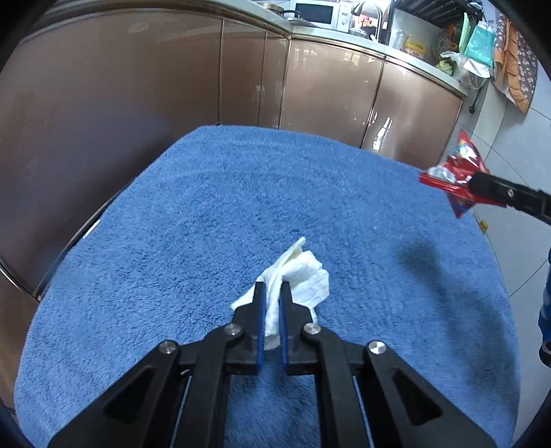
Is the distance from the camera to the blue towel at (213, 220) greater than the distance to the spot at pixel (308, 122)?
no
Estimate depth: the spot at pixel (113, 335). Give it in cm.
11.5 cm
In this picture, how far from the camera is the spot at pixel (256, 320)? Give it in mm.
87 mm
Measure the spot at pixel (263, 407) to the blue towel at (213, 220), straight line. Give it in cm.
17.2 cm
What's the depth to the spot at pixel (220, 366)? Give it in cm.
5.9 cm
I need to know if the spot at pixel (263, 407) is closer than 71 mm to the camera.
no
